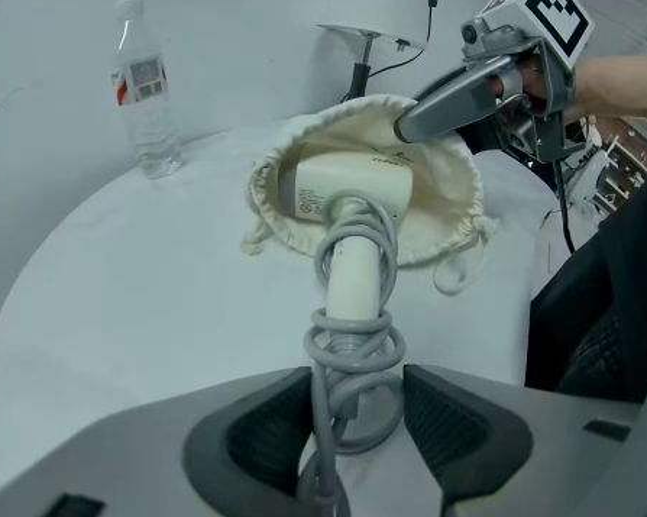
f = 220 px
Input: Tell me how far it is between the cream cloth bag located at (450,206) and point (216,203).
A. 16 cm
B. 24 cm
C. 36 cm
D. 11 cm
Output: B. 24 cm
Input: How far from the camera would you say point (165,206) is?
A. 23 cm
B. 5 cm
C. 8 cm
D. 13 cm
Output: A. 23 cm
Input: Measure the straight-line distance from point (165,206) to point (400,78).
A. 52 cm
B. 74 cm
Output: B. 74 cm
